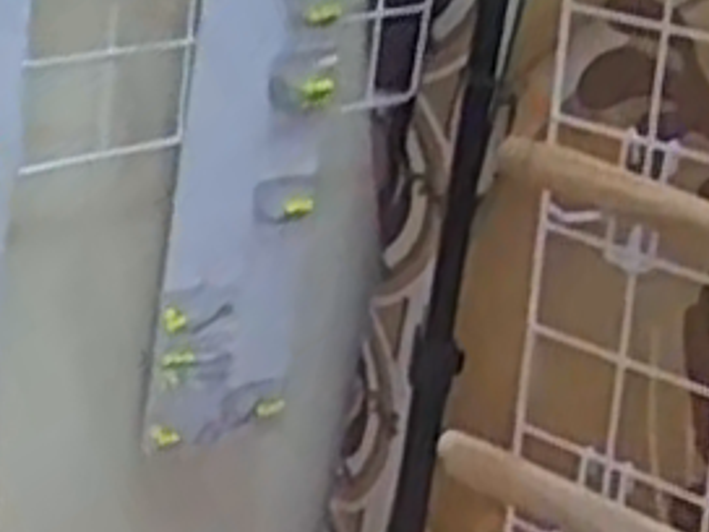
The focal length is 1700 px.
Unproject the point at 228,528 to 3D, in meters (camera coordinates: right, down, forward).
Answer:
(-0.082, 0.169, 1.104)

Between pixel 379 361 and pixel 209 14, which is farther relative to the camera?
pixel 379 361

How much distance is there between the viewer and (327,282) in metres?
1.093

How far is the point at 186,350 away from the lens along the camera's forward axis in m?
0.998

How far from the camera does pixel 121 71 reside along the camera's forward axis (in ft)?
2.990

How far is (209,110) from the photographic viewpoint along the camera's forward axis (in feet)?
3.099

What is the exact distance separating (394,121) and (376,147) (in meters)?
0.023

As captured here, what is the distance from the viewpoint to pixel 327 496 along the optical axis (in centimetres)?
117.7

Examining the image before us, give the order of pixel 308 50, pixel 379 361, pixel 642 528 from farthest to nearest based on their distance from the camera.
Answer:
pixel 379 361 → pixel 308 50 → pixel 642 528

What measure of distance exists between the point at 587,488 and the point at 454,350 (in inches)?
4.26

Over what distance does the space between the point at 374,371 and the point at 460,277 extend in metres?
0.227

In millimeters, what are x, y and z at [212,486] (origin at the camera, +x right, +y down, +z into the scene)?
(-90, 139, 1074)

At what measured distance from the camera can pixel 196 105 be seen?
0.941 meters

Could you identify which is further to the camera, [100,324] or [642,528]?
[100,324]

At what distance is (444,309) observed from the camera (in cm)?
93.6

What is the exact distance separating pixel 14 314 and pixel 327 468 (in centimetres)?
26.9

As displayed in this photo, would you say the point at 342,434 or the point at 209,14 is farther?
the point at 342,434

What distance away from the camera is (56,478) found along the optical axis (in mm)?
1039

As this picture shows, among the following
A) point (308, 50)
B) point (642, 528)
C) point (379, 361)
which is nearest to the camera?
point (642, 528)

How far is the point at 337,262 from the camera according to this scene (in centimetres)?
108.9

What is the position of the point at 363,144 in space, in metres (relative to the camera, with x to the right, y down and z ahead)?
(0.006, -0.078, 1.083)

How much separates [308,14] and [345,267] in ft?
0.670

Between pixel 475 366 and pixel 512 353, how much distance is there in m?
0.030
